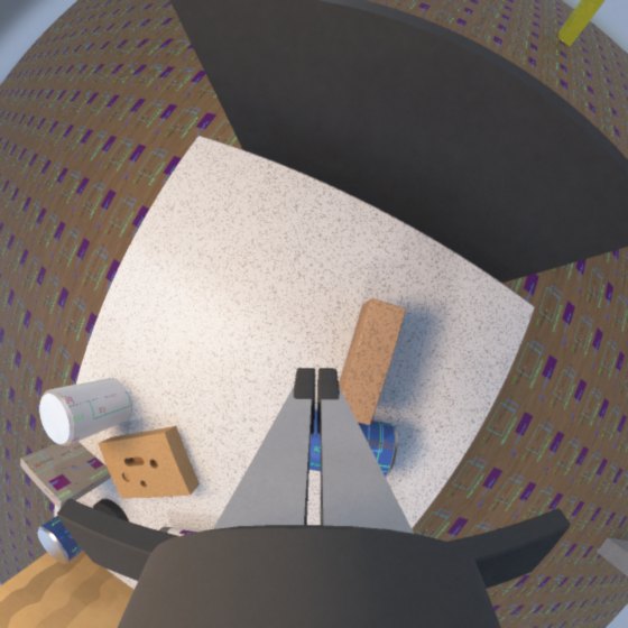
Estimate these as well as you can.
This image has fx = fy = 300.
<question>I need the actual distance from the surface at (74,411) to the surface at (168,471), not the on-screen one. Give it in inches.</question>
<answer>5</answer>
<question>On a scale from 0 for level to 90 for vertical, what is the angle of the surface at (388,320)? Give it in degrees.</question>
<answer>0</answer>
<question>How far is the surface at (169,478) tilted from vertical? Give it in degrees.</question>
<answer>90</answer>
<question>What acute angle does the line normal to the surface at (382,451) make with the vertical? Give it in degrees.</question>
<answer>22</answer>
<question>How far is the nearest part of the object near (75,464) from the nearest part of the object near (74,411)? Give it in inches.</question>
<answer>3</answer>
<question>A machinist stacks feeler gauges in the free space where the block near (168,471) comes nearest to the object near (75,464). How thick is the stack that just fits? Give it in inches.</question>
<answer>1</answer>
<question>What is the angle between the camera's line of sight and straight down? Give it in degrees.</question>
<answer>4</answer>
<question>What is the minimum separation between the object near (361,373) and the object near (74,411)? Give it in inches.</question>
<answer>11</answer>
